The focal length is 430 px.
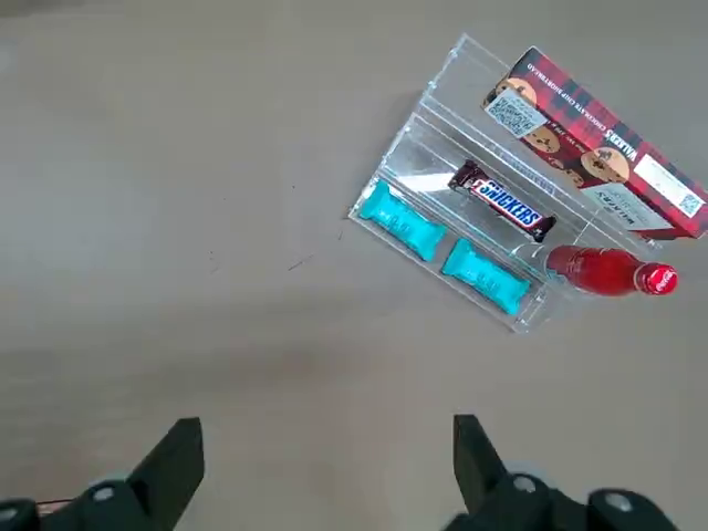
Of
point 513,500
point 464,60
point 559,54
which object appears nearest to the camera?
point 513,500

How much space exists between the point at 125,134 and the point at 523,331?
0.662 meters

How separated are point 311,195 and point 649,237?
427mm

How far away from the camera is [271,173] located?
63.0 centimetres

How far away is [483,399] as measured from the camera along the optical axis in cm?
66.0

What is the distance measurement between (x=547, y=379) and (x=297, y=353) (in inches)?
15.23

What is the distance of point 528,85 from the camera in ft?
1.282

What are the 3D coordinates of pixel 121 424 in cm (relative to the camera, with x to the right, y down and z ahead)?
(-36.3, 24.3, 65.8)

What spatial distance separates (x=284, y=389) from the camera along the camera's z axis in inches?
25.85

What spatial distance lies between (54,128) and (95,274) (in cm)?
22.0

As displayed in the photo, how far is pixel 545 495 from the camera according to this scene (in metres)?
0.092

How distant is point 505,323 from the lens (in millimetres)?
649

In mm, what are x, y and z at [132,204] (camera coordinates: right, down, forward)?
(-331, -94, 631)

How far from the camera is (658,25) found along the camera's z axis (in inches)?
24.36

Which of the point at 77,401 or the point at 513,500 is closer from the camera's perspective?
the point at 513,500

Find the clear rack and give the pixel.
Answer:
[367, 221]

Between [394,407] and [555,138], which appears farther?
[394,407]

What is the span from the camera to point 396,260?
0.641m
